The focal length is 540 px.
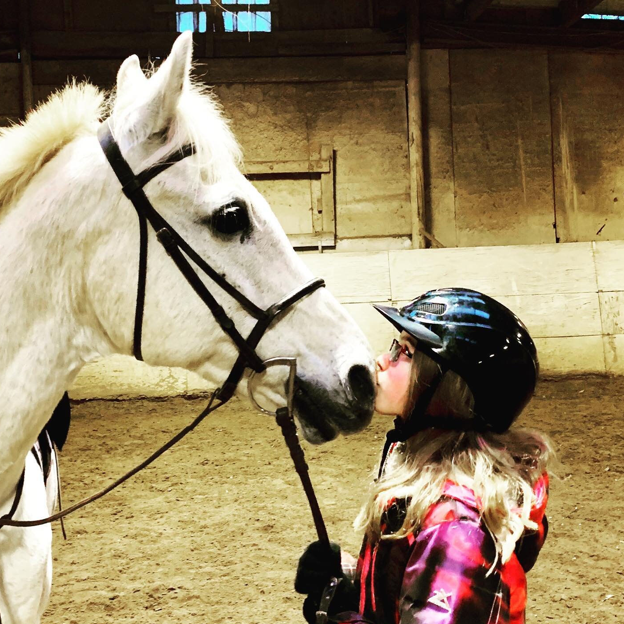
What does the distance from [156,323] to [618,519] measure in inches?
121

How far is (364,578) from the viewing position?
41.6 inches

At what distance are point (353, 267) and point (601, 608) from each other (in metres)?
3.37

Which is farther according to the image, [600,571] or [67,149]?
[600,571]

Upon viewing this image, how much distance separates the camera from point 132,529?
3.16 m

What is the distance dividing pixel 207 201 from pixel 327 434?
21.4 inches

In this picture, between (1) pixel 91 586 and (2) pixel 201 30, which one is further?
(2) pixel 201 30

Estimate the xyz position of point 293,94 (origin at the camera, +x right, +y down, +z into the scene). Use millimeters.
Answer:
(-217, -2602, 6526)

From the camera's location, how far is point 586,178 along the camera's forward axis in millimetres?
6794

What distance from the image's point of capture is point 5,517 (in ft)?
3.93

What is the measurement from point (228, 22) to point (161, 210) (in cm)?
639

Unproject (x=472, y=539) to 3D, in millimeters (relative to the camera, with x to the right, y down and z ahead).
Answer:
(250, 355, 850)

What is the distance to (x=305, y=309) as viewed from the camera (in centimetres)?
114

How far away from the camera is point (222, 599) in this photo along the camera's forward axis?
2580 mm

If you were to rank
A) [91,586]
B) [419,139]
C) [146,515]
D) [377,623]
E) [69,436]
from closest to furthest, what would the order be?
1. [377,623]
2. [91,586]
3. [146,515]
4. [69,436]
5. [419,139]

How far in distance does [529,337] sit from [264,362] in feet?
1.88

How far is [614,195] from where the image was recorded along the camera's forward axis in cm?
681

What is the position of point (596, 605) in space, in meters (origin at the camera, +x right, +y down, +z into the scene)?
(1.29, 1.33, 2.46)

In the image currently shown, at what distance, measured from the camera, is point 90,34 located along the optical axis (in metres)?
6.36

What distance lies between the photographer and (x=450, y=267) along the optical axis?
523 centimetres

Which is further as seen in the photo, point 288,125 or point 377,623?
point 288,125

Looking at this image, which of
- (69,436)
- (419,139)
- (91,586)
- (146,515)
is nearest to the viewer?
(91,586)

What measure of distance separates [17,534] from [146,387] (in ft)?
12.3
